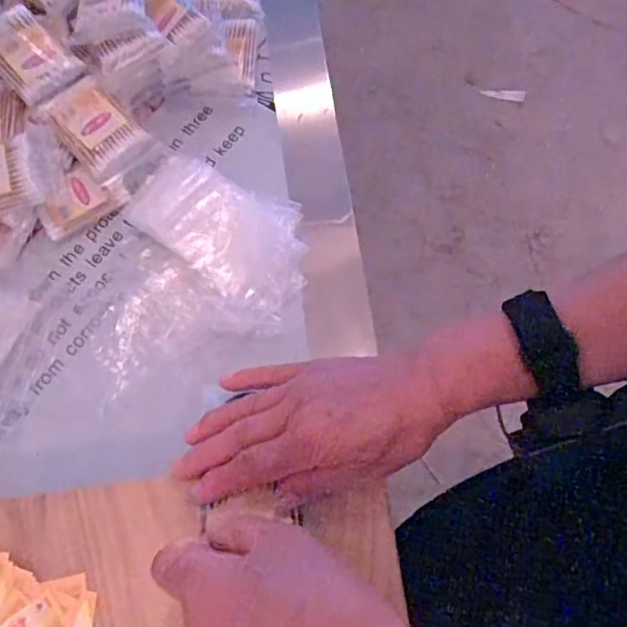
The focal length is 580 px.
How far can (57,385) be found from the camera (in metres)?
0.442

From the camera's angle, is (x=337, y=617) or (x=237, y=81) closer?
(x=337, y=617)

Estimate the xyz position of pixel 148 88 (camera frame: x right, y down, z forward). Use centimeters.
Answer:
(-14.2, -19.3, 49.0)

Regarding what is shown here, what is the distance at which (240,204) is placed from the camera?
45.1 centimetres

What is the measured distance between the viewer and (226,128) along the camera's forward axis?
1.681ft

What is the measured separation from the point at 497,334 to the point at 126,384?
270 mm

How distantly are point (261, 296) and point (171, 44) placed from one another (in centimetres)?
23.0

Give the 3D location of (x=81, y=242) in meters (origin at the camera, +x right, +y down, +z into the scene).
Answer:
(-0.192, -0.058, 0.477)

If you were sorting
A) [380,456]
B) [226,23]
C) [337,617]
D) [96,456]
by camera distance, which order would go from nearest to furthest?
[337,617] → [380,456] → [96,456] → [226,23]

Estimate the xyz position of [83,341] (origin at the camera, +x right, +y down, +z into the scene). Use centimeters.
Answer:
(-17.8, 2.1, 45.2)

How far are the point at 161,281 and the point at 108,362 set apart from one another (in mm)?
73

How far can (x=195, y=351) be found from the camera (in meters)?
0.439

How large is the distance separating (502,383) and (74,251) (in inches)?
13.75

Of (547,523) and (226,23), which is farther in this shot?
(226,23)

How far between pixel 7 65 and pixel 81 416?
0.279 meters

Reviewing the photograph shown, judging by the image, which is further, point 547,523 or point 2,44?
point 2,44

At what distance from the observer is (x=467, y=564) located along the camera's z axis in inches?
13.94

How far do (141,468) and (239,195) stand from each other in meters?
0.214

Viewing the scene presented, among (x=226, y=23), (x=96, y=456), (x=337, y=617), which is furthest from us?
(x=226, y=23)

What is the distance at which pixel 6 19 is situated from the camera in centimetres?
44.8

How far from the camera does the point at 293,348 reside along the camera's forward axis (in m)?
0.435

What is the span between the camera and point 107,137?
461 millimetres

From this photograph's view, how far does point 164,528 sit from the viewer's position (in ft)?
1.173
